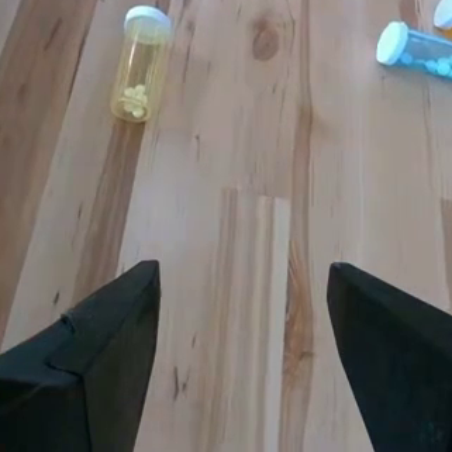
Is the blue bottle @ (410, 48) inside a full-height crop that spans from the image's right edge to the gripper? yes
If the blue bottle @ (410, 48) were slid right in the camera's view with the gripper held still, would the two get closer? no
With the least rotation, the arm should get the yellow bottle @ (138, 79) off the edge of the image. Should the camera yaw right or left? right
